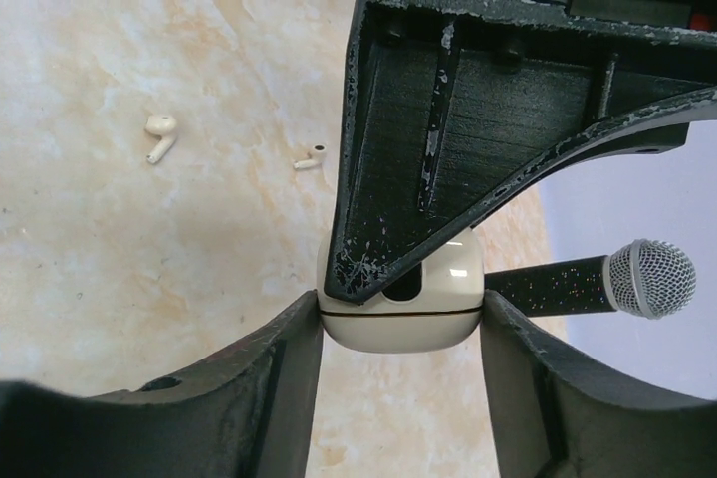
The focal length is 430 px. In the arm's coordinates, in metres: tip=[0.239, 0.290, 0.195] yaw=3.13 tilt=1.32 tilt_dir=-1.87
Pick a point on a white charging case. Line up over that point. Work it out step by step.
White charging case: at (425, 323)
Where the gripper would land: (404, 301)
Gap right in the image: about -0.007 m, after correcting for the viewing angle (in raw pixels, the point is right of the landing spot)
Gap up in the image: about -0.010 m
Image right, in the arm's axes = (cos(yaw), sin(yaw)) = (cos(3.13), sin(3.13)) = (-1.000, 0.012)
Image up, in the arm's axes = (-sin(yaw), cos(yaw)) = (-0.012, -1.000)
Move = gap right * image right + gap up * image up = -0.007 * (-1.000, 0.012) + (-0.010) * (-0.012, -1.000) = (0.007, 0.010) m
Target = tip + move = (0.239, 0.290) + (0.007, 0.010) = (0.246, 0.300) m
Length of the move = sqrt(0.007^2 + 0.010^2) = 0.012 m
Lined up to begin with (within 0.02 m)? 0.012 < 0.02, so yes
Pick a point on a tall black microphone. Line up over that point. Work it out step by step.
Tall black microphone: at (639, 281)
Where the gripper would land: (404, 301)
Gap right in the image: about 0.175 m
Gap up in the image: about 0.032 m
Image right, in the arm's axes = (cos(yaw), sin(yaw)) = (cos(3.13), sin(3.13)) = (-1.000, 0.012)
Image up, in the arm's axes = (-sin(yaw), cos(yaw)) = (-0.012, -1.000)
Move = gap right * image right + gap up * image up = 0.175 * (-1.000, 0.012) + 0.032 * (-0.012, -1.000) = (-0.175, -0.030) m
Target = tip + move = (0.239, 0.290) + (-0.175, -0.030) = (0.064, 0.260) m
Length of the move = sqrt((-0.175)^2 + (-0.030)^2) = 0.178 m
Lined up to begin with (within 0.02 m)? 0.178 >= 0.02, so no
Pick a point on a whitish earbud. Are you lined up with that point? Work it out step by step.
Whitish earbud: at (161, 124)
Where the gripper would land: (404, 301)
Gap right in the image: about -0.041 m
Gap up in the image: about 0.127 m
Image right, in the arm's axes = (cos(yaw), sin(yaw)) = (cos(3.13), sin(3.13)) = (-1.000, 0.012)
Image up, in the arm's axes = (-sin(yaw), cos(yaw)) = (-0.012, -1.000)
Move = gap right * image right + gap up * image up = -0.041 * (-1.000, 0.012) + 0.127 * (-0.012, -1.000) = (0.039, -0.127) m
Target = tip + move = (0.239, 0.290) + (0.039, -0.127) = (0.278, 0.163) m
Length of the move = sqrt(0.039^2 + (-0.127)^2) = 0.133 m
Lined up (within 0.02 m)? 0.133 >= 0.02, so no
